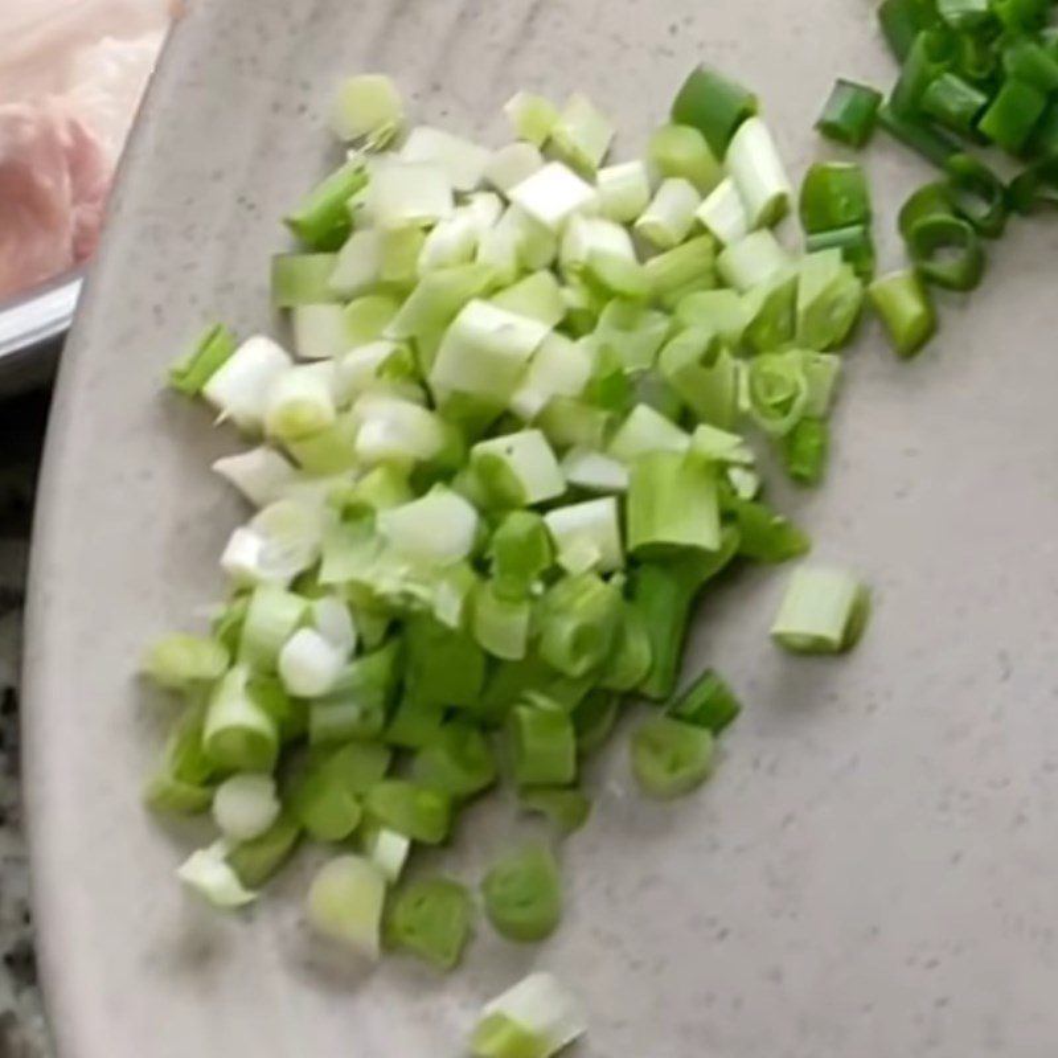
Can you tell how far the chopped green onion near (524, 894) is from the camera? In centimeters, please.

31.9 cm

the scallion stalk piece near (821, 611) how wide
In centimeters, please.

0.9 cm

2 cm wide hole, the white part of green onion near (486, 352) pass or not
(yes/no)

yes

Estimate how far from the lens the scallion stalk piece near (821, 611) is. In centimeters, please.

32.0 cm

